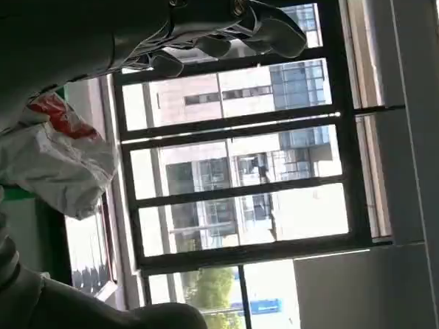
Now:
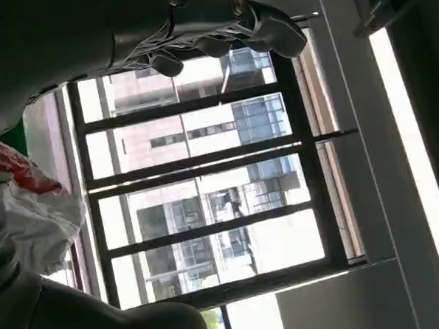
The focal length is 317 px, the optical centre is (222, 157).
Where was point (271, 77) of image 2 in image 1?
[315, 42]
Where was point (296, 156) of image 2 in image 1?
[332, 127]
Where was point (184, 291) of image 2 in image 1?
[204, 246]
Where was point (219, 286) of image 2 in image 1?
[238, 247]
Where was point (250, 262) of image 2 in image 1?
[270, 228]
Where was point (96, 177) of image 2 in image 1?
[129, 129]
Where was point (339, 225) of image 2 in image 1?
[367, 203]
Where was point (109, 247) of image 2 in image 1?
[137, 197]
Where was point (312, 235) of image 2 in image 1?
[338, 209]
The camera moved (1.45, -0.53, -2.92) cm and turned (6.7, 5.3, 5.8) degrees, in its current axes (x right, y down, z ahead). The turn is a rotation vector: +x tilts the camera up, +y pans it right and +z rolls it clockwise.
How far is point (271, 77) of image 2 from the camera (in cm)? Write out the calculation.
In image 1: (315, 42)
Lens distortion: small
With the camera's turn undone = (315, 42) rotated by (-6.7, -5.3, -5.8) degrees = (272, 77)
Parallax in x = 272 - 271 = 1 px, too small to triangulate
Depth by eye ≈ 290.7 cm
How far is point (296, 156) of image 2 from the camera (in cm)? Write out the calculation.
In image 1: (332, 127)
Lens distortion: small
With the camera's turn undone = (332, 127) rotated by (-6.7, -5.3, -5.8) degrees = (298, 155)
Parallax in x = 298 - 296 = 2 px, too small to triangulate
Depth by eye ≈ 278.8 cm
